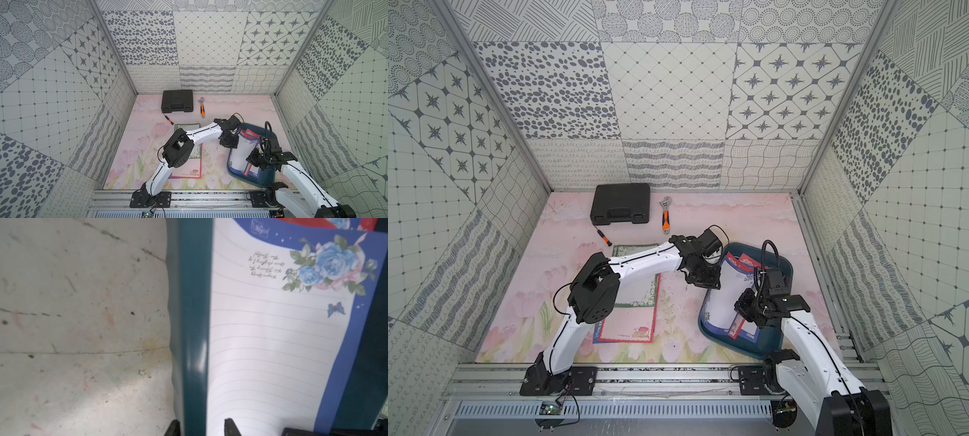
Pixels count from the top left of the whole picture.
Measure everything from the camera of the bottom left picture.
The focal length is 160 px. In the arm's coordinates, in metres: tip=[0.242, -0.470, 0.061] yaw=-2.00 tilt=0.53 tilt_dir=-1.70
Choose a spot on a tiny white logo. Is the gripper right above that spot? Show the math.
Tiny white logo: at (260, 230)
Spot straight below the gripper: (178, 390)
Error right in the image ≈ 0.053 m
Error up in the image ≈ 0.108 m
Image right, in the arm's axes = (cos(yaw), sin(yaw)) = (cos(-2.00), sin(-2.00)) = (-0.416, -0.909)
Image up, in the arm's axes = (-sin(yaw), cos(yaw)) = (0.909, -0.416)
Move = error right · image right + error up · image up = 0.053 · (-0.416, -0.909) + 0.108 · (0.909, -0.416) = (0.076, -0.093) m
Goal = tip + move = (0.242, -0.470) + (0.076, -0.093) = (0.318, -0.563) m
Length of the move = √(0.076² + (-0.093)²) = 0.120 m
Lined up (within 0.02 m)? 0.120 ≥ 0.02, so no
